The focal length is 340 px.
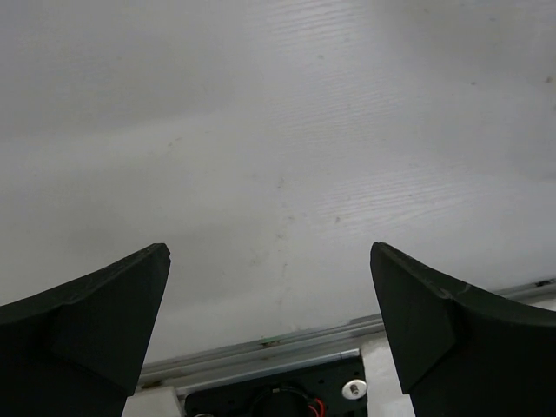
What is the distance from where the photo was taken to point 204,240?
304 mm

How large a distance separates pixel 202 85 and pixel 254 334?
241mm

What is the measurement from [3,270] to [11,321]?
0.959 feet

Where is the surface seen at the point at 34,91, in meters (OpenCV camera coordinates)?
(-0.182, -0.090, 0.249)

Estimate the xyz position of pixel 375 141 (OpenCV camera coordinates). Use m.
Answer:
(0.081, -0.061, 0.287)

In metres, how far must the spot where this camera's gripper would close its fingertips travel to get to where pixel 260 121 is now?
0.15

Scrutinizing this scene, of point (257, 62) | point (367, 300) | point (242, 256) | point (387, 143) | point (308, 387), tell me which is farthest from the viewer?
point (308, 387)

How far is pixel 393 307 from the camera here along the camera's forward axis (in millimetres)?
117

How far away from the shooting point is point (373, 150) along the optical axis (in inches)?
11.40

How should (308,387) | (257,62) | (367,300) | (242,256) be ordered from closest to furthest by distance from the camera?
(257,62), (242,256), (367,300), (308,387)

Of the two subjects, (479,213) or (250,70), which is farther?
(479,213)

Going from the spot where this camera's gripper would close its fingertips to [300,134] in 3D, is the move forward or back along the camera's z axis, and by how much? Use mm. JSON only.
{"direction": "forward", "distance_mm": 128}

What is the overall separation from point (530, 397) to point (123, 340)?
0.344ft

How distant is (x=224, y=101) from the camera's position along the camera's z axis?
0.27m

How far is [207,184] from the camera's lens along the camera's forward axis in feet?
0.94

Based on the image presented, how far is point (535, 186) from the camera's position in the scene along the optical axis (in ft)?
1.07

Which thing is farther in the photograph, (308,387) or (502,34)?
(308,387)

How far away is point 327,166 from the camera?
0.29 m

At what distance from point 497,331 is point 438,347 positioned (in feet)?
0.09

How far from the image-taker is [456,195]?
1.048 feet

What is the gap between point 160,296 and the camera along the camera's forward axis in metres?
0.14

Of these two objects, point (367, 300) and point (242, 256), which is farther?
point (367, 300)

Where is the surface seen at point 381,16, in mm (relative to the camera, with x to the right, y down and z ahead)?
(77, -150, 256)

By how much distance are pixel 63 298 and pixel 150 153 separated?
206 mm

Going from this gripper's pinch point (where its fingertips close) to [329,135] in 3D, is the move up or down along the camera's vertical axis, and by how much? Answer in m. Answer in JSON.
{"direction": "up", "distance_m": 0.081}

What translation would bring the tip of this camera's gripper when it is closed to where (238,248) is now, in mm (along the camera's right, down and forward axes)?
(-33, 16, 162)

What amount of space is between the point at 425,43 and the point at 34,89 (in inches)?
11.79
